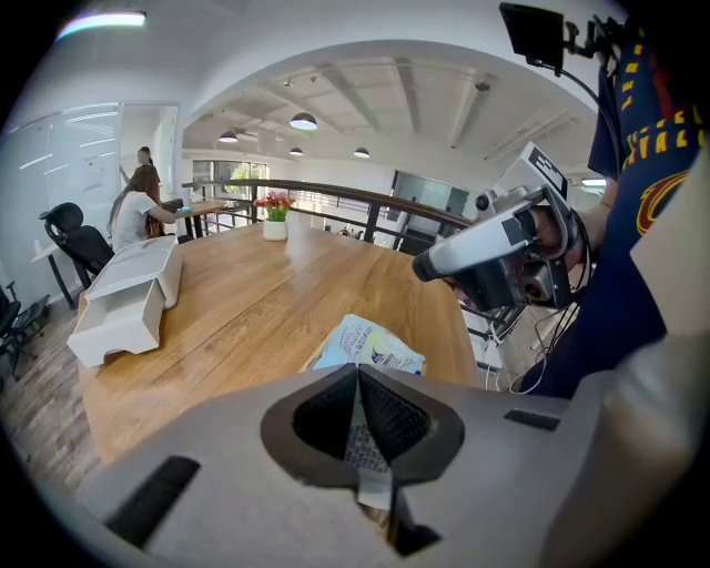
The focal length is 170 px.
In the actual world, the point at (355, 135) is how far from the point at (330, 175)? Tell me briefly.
Somewhere around 1.74 m.

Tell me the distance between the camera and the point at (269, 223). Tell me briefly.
About 0.60 m from the camera.

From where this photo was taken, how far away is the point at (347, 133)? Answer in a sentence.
That's 4.72 m.

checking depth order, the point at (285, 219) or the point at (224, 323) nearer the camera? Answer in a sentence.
The point at (224, 323) is in front.

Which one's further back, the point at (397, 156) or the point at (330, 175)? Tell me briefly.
The point at (330, 175), I'd say.

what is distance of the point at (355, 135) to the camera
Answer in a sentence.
The camera is 4.73 m from the point at (355, 135).

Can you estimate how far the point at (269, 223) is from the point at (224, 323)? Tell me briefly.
About 0.47 m apart.

